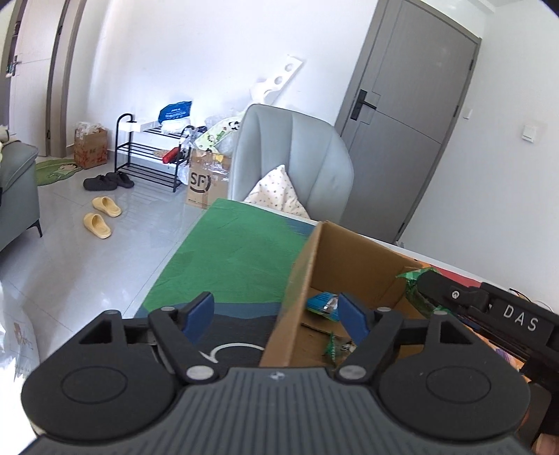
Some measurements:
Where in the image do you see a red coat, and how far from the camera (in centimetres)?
no red coat in view
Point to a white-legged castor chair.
not in frame
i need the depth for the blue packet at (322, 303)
29 centimetres
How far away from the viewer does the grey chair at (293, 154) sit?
88 centimetres
